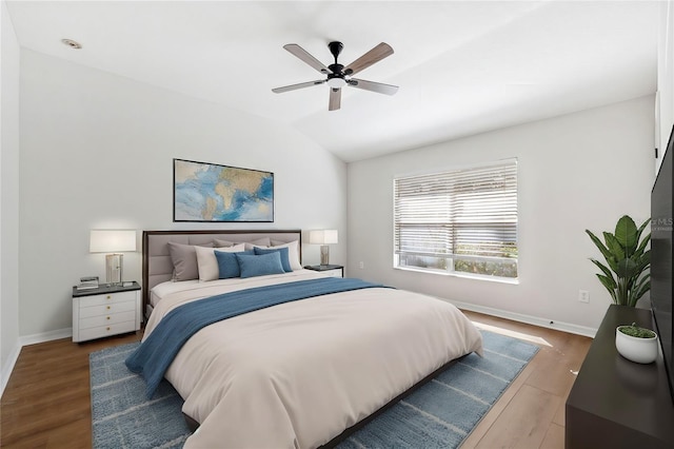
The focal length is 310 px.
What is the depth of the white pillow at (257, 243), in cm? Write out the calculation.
Edge pixels: (245, 244), (270, 241)
True span: about 34.8 cm
Span in the image = sqrt((270 - 245)^2 + (244 - 241)^2) = 25 px
Depth = focal length * true span / span in the image = 310 * 34.8 / 25 = 431.5 cm
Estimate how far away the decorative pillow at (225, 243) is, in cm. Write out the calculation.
Edge pixels: (212, 241), (235, 244)
True span: about 29.1 cm
Span in the image = sqrt((235 - 212)^2 + (244 - 241)^2) = 23 px
Depth = focal length * true span / span in the image = 310 * 29.1 / 23 = 392.2 cm
